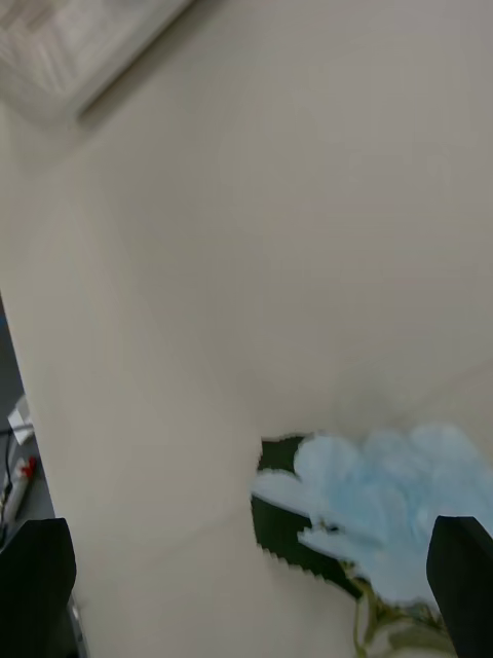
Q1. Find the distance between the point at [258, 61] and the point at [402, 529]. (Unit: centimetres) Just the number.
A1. 40.3

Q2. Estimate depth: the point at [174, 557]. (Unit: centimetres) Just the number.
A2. 30.6

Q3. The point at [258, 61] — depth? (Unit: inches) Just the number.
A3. 14.9

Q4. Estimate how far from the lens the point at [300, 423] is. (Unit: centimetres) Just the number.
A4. 28.4

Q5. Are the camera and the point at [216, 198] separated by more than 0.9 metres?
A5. No.

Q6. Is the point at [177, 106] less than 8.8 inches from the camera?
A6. No.

